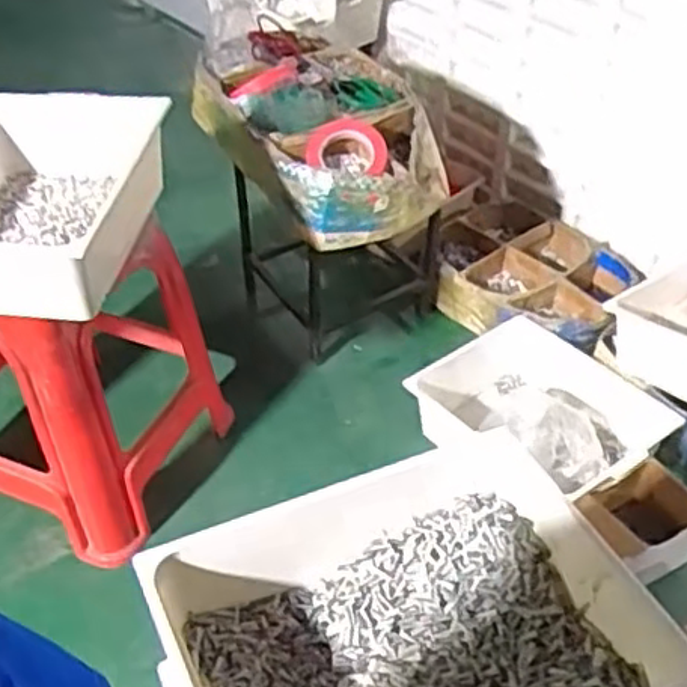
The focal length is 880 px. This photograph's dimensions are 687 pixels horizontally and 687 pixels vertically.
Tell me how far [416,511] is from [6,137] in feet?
2.78

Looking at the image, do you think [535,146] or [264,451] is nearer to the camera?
[264,451]

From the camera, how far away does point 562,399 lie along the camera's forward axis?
1.55m

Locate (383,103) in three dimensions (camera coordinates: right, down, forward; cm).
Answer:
(6.3, -38.2, 147.0)

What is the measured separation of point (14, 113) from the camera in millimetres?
1240

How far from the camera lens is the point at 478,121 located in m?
1.94

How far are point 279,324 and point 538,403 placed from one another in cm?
56.8

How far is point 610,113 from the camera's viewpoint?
5.923 feet

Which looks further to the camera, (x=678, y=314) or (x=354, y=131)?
(x=678, y=314)

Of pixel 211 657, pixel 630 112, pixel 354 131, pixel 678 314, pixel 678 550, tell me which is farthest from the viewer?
pixel 630 112

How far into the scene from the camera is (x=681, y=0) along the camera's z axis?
153.0 centimetres

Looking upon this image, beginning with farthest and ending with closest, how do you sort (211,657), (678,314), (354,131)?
(678,314), (354,131), (211,657)

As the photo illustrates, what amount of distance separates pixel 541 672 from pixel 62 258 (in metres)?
0.65

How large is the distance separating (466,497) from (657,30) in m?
1.10

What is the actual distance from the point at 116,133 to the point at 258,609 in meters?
0.74

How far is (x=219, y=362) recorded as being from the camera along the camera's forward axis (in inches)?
68.66

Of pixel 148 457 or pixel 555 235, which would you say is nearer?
pixel 148 457

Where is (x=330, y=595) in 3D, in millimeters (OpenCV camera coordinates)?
(-11, 227, 771)

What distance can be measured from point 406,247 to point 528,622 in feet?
4.22

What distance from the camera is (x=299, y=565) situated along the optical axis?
0.77m

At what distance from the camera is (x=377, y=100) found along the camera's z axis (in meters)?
1.47

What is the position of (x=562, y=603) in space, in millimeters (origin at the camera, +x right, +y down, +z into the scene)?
(187, 221, 735)

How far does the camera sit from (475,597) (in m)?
0.76
